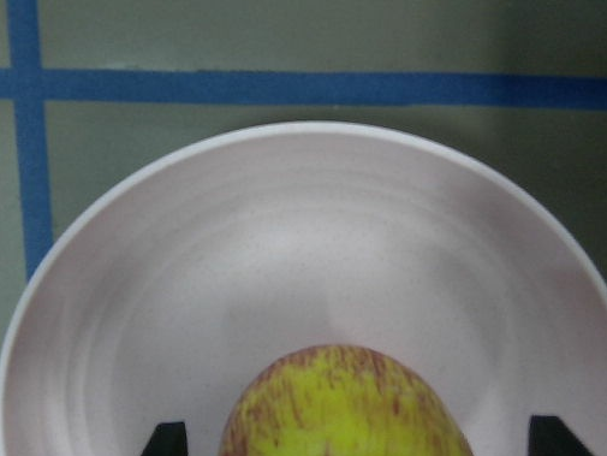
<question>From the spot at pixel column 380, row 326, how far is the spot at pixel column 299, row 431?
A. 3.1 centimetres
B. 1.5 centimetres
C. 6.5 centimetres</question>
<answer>C</answer>
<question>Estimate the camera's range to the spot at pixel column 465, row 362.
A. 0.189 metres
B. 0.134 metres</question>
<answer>A</answer>
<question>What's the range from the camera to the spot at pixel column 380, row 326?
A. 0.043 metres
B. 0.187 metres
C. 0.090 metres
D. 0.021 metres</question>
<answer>B</answer>
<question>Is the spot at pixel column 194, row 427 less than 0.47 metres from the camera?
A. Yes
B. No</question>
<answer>A</answer>
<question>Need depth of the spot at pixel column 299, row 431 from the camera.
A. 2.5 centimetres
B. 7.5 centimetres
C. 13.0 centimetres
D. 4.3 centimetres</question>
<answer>C</answer>
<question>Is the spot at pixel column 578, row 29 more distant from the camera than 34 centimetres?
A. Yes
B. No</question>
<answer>B</answer>
